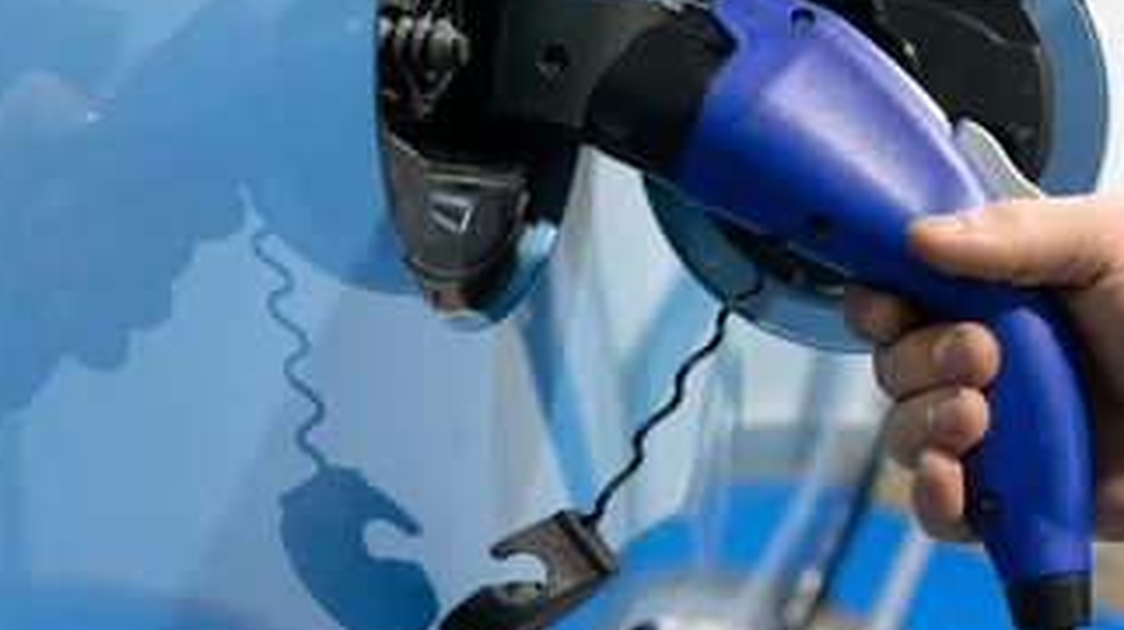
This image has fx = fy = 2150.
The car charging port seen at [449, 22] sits 63 centimetres from the camera.
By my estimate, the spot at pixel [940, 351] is 65 centimetres from the camera.
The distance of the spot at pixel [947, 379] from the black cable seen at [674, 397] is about 9 centimetres.
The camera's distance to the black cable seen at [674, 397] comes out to 70 centimetres.
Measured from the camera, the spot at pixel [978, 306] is 64 centimetres away.
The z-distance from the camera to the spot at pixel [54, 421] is 45 centimetres.
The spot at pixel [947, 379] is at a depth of 66 centimetres.
